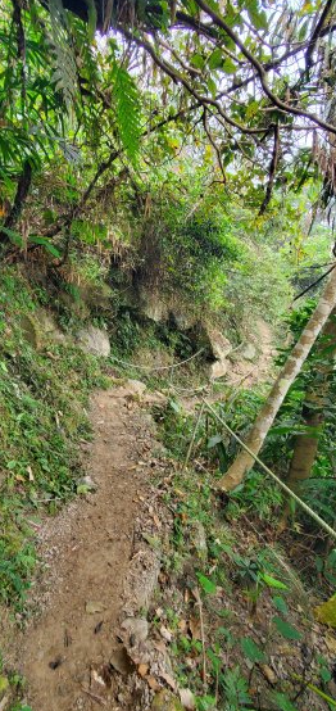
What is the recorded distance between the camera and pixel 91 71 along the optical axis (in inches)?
63.5

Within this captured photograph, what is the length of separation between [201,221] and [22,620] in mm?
6612

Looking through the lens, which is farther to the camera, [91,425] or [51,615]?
[91,425]

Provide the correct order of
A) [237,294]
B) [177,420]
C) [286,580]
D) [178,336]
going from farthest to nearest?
[237,294] → [178,336] → [177,420] → [286,580]

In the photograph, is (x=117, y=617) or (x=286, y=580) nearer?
(x=117, y=617)

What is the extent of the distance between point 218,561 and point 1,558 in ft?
6.57

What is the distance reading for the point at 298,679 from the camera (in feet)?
9.05

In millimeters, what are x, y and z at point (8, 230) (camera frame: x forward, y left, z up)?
(3214, 1484, 1166)

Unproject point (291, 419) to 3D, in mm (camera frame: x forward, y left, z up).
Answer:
(3881, -1392, -710)

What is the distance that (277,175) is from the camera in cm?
315

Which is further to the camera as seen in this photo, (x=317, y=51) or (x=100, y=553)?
(x=100, y=553)

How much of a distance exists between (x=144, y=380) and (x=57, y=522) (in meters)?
4.12

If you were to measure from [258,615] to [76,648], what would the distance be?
184 cm

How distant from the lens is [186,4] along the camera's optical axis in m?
1.11

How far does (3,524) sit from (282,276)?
1179 cm

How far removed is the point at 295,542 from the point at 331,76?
14.2 feet

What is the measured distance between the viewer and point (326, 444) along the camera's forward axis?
3.85m

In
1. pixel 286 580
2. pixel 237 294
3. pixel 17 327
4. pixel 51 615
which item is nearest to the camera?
pixel 51 615

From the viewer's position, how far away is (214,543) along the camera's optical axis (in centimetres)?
339

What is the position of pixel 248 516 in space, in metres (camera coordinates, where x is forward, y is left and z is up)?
(4.03, -0.93, -1.86)

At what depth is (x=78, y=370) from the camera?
16.7 ft

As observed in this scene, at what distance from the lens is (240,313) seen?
11211 mm

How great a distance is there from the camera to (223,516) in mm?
3818
